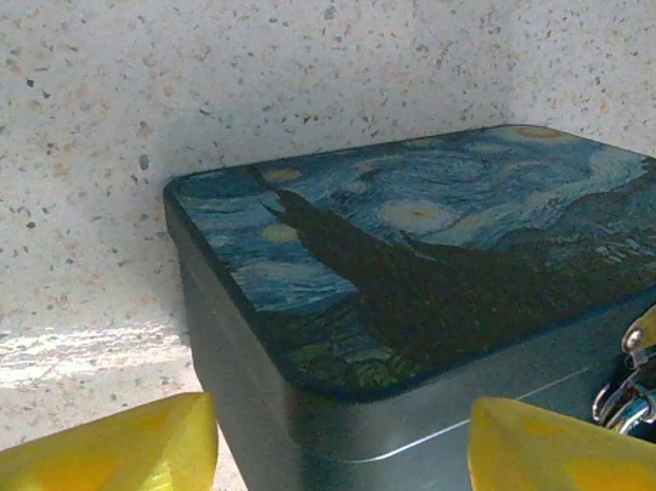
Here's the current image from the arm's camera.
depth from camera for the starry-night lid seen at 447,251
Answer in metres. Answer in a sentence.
Seen from the camera, the starry-night lid seen at 447,251 lies at a depth of 0.140 m.
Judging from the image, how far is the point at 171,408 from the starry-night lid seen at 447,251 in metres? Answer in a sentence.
Going straight from the point at 171,408 to the starry-night lid seen at 447,251 covers 0.081 m.
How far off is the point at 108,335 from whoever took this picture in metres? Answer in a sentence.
In camera coordinates, the point at 108,335 has a depth of 0.207 m.
